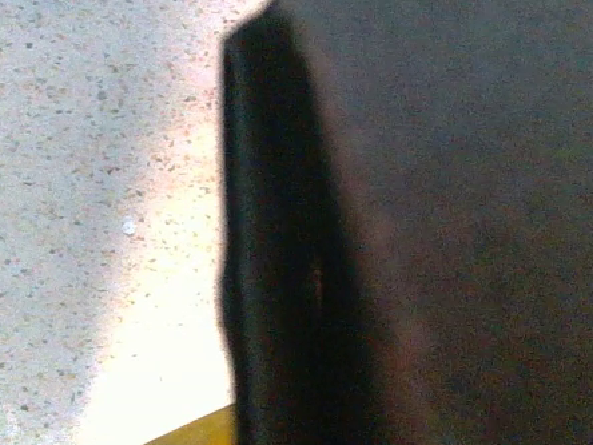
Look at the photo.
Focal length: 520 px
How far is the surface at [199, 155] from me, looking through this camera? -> about 292 mm
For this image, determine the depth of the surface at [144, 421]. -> about 322 mm
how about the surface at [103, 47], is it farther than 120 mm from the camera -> yes
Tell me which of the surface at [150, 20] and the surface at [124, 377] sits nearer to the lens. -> the surface at [150, 20]
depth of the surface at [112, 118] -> about 276 mm
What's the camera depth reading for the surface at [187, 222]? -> about 300 mm
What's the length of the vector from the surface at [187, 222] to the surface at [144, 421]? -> about 126 mm
